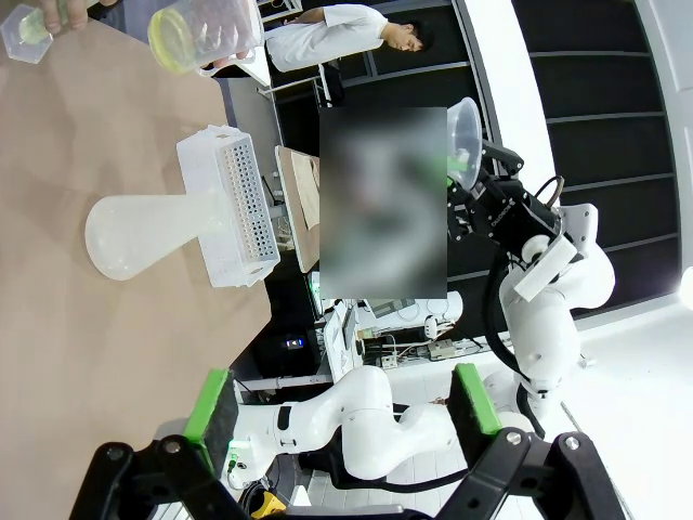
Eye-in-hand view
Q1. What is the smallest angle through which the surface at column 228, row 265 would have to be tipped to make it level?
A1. 84°

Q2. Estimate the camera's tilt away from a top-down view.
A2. 82°

